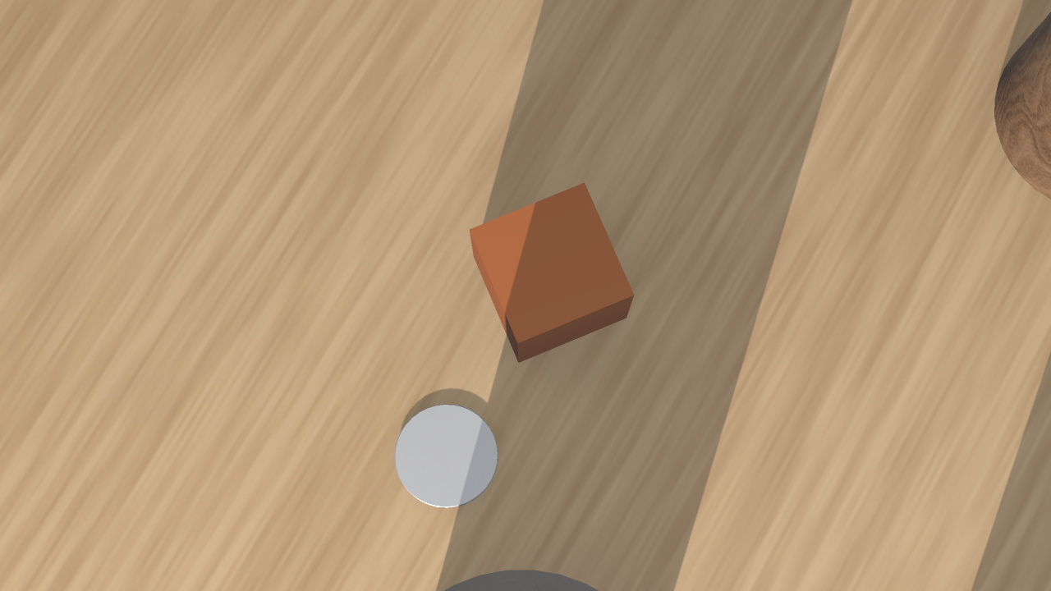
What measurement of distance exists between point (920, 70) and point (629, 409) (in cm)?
11.7

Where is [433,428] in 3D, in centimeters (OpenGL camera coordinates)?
(-2.3, -3.3, -38.7)

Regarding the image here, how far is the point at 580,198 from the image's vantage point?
1.214 feet

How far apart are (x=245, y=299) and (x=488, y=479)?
3.03 inches

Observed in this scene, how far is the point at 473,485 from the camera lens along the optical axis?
38.4 cm

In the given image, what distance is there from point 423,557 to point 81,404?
0.094 meters

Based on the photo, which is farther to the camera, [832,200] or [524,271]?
[832,200]

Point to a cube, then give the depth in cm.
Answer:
(551,272), 36.7 cm

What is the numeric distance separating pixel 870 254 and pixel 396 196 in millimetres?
122

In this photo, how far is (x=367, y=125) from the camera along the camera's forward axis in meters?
0.405

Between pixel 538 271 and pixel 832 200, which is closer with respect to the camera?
pixel 538 271

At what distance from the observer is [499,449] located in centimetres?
38.8

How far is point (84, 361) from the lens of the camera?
0.393 m

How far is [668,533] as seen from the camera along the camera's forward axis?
1.260 feet

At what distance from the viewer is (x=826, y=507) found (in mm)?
385

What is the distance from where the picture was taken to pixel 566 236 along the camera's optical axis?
368 millimetres

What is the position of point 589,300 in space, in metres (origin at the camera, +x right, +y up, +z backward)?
(0.015, -0.001, -0.365)
